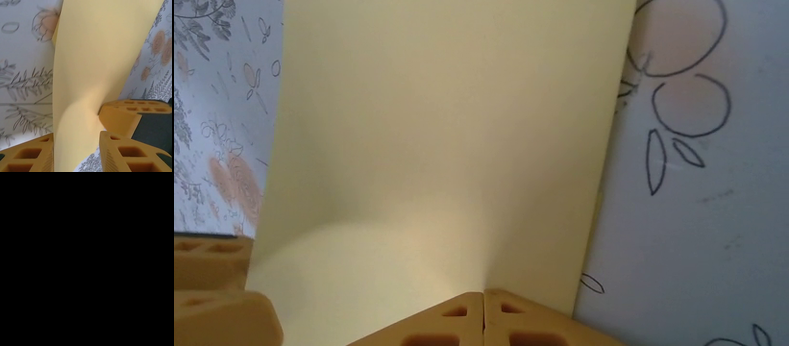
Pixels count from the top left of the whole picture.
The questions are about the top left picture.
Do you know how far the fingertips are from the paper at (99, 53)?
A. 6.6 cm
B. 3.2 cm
A
